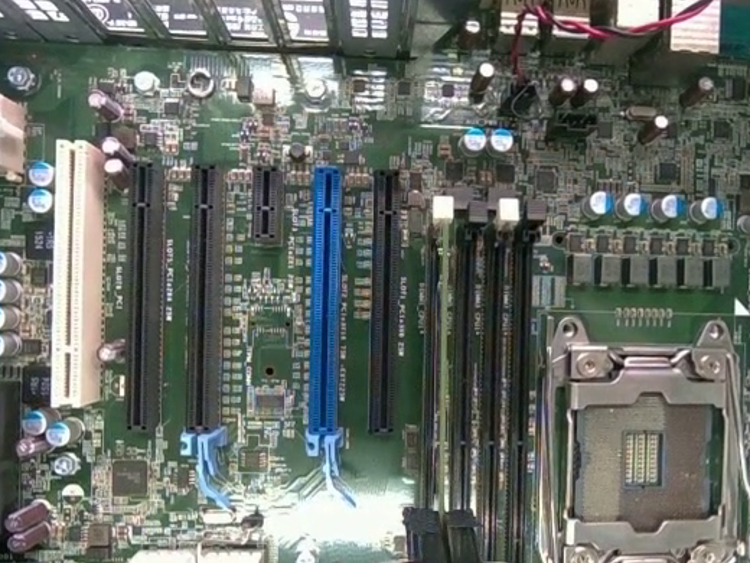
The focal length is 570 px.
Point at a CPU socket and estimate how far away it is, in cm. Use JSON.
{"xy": [645, 455], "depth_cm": 20.8}
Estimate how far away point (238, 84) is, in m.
0.200
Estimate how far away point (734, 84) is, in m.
0.213
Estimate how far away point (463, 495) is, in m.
0.204
